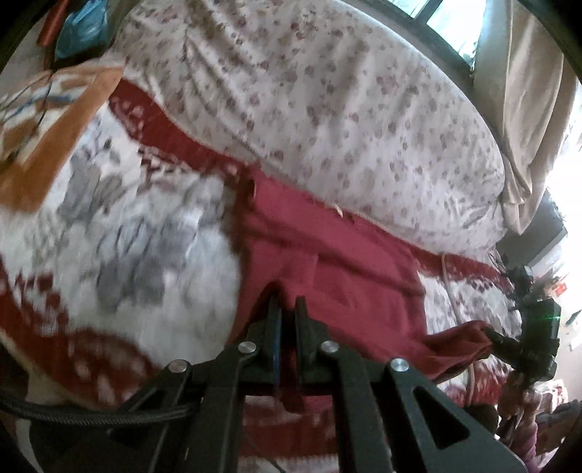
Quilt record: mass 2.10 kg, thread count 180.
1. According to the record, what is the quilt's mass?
The quilt's mass is 2.10 kg.
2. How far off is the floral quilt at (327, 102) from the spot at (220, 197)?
~14 inches
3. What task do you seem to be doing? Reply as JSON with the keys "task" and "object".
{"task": "folding or spreading out clothing", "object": "dark red garment"}
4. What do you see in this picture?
A dark red garment lies on a white patterned quilt with dark red bands, with gripper fingers in front of it and another gripper at the right holding part of the cloth.
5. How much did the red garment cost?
Can't tell from the photo.
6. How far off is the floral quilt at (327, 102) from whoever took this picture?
~18 inches
